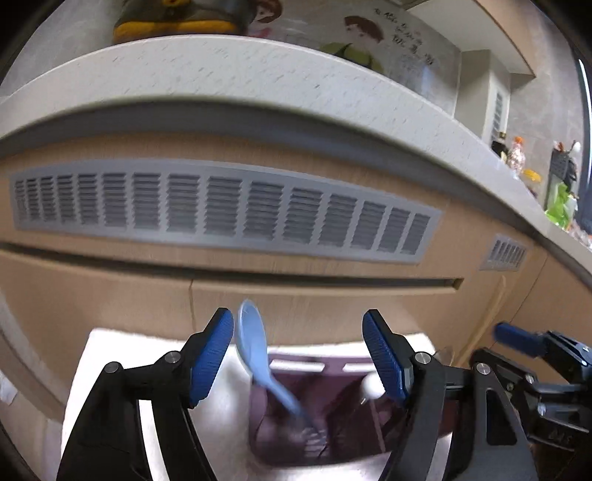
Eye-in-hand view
Compute the depth of the point at column 118, row 323 in camera coordinates.
A) 22.9 centimetres B) 13.5 centimetres
Answer: A) 22.9 centimetres
Is distance camera to the pale blue spoon @ column 252, row 344 smaller than 9 centimetres?
A) Yes B) No
Answer: B) No
Which one is more distant from the lens: the point at column 460, row 155 or the point at column 448, row 235?
A) the point at column 448, row 235 B) the point at column 460, row 155
Answer: A) the point at column 448, row 235
How far back from the lens is the point at column 151, row 87?
A) 47.8 centimetres B) 100.4 centimetres C) 10.9 centimetres D) 22.8 centimetres
Answer: C) 10.9 centimetres
How far off is the point at column 401, row 144 from whoever took this picture?
A) 10.5 centimetres B) 29.2 centimetres C) 17.5 centimetres
Answer: C) 17.5 centimetres
If you measured straight from the point at column 401, row 144 to the pale blue spoon @ column 252, row 344 with a ruler, what would you get?
A) 20.6 centimetres B) 34.3 centimetres
Answer: A) 20.6 centimetres
Need depth of the point at column 315, row 230 from the camera.
A) 22.4 centimetres B) 6.2 centimetres C) 14.6 centimetres D) 9.5 centimetres
Answer: A) 22.4 centimetres
What distance is the point at column 285, row 259 from the camera at?
A) 23.3 centimetres B) 14.3 centimetres C) 37.9 centimetres D) 61.7 centimetres
Answer: A) 23.3 centimetres
